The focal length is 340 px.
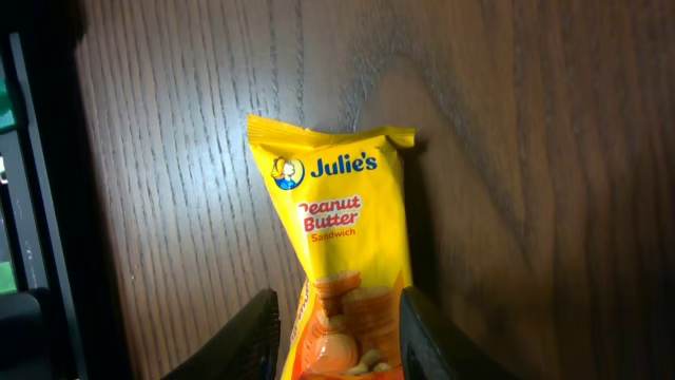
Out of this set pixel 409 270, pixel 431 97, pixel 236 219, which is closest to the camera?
pixel 409 270

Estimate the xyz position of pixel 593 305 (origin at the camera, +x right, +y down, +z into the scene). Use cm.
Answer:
(10.1, 4.6, 13.2)

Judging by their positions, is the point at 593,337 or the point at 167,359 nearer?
the point at 593,337

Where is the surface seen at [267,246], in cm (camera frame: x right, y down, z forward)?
(-3.2, 2.7, 16.1)

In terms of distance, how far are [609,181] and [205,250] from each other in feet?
0.578

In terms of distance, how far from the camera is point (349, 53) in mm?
148

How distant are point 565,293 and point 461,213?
50 mm

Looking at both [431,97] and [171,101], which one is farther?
[171,101]

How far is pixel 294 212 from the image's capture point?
0.388 feet

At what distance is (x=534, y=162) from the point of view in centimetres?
13.4

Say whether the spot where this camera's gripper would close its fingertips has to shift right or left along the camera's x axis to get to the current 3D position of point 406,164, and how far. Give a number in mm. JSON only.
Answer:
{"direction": "right", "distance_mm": 31}

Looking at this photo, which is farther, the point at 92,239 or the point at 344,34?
the point at 92,239

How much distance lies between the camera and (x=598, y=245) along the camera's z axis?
0.131 metres

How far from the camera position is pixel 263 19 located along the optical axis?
0.512 feet

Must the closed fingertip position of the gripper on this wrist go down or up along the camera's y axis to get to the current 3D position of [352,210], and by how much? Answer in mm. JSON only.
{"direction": "up", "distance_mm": 27}

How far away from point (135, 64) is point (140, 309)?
127 mm

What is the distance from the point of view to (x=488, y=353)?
141 mm

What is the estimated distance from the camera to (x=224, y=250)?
166 millimetres

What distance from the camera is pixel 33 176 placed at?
0.168m

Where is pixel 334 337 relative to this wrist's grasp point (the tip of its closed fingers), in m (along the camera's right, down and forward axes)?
(0.000, 0.014, 0.019)

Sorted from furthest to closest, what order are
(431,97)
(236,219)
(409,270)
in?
(236,219), (431,97), (409,270)

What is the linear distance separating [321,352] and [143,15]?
0.177m

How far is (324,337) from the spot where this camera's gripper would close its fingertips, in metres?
0.024

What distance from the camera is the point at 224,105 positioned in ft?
0.534

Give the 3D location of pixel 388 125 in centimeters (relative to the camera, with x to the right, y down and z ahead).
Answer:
(2.3, -2.7, 14.6)

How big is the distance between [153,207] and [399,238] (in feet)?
0.418
